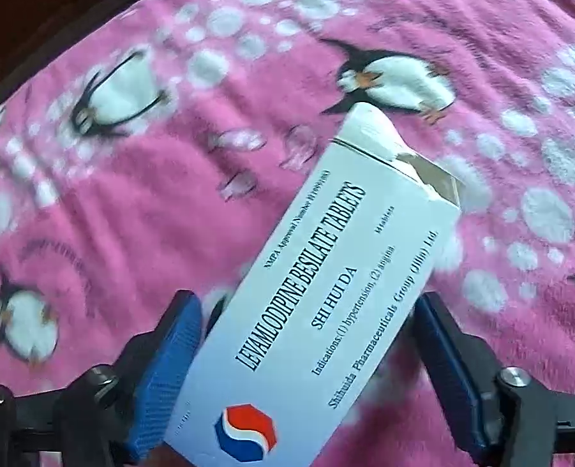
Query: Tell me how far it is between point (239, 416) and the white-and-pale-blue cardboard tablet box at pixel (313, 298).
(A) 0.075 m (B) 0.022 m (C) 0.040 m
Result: C
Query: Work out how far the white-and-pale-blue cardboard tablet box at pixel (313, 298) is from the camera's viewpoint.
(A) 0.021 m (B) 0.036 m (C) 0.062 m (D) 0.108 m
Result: D
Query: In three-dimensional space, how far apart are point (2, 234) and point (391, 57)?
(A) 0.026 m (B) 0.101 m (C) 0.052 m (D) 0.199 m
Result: D
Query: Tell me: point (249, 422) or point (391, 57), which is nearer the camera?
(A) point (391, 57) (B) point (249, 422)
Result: B
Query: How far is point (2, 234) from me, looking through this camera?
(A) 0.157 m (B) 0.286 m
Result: A
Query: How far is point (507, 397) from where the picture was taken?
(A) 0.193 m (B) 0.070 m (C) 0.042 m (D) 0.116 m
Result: B
